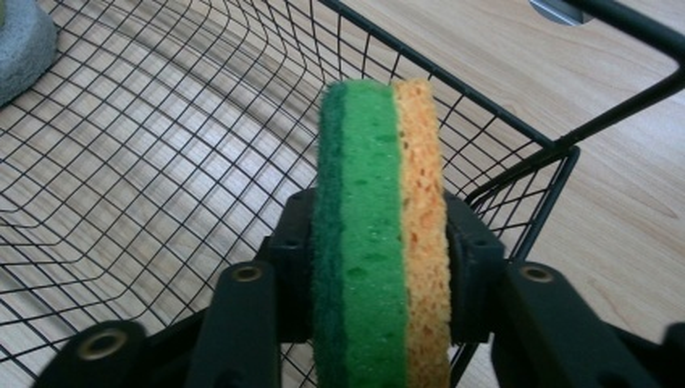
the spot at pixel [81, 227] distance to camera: 167 millimeters
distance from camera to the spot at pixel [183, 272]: 164 millimeters
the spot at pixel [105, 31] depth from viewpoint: 196 millimeters
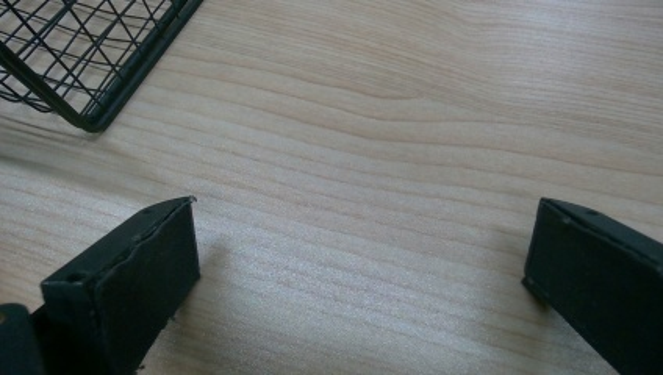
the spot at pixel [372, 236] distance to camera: 100 millimeters
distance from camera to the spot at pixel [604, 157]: 112 millimeters
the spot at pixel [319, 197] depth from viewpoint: 106 millimeters
